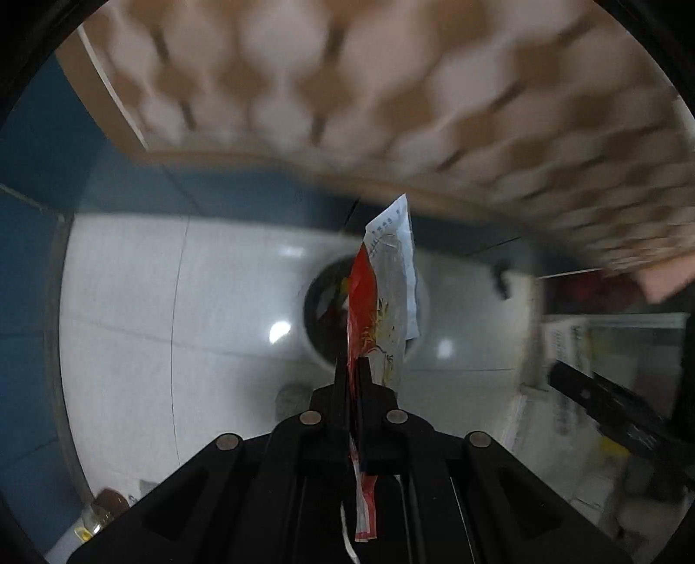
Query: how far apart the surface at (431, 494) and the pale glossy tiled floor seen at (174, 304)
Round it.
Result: 32 inches.
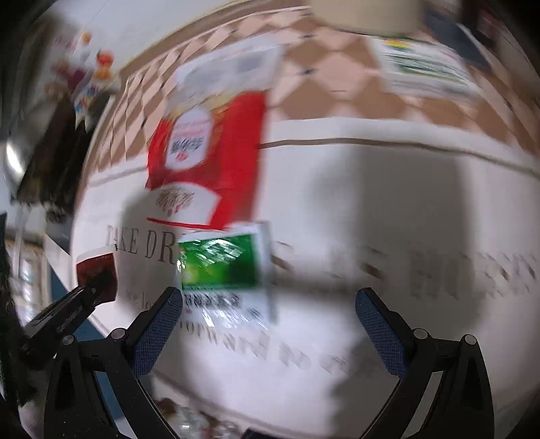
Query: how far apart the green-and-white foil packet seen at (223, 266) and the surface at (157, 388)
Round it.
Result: 7 inches.
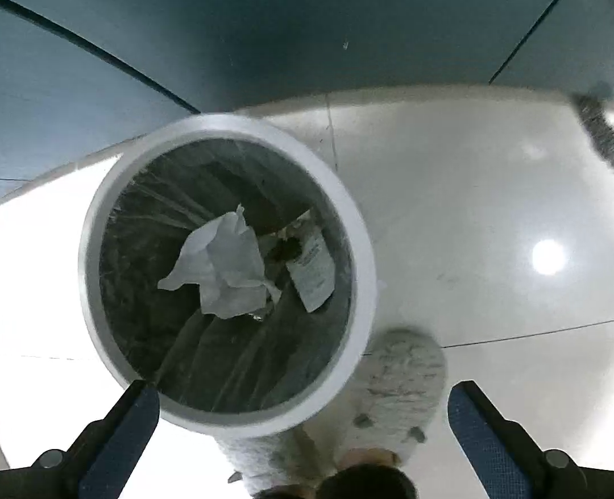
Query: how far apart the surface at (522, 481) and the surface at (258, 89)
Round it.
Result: 16 inches.
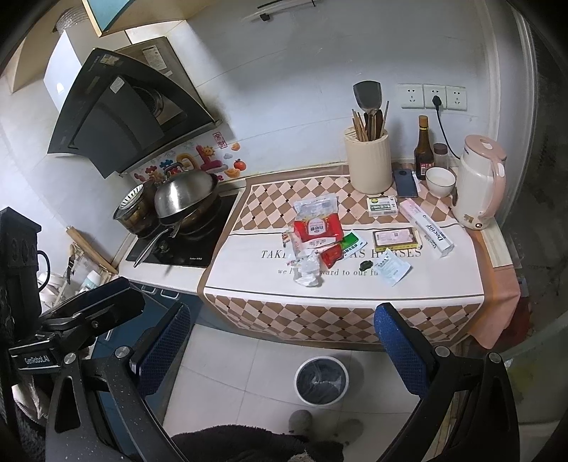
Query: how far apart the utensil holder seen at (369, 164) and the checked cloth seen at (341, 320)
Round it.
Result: 19 inches.
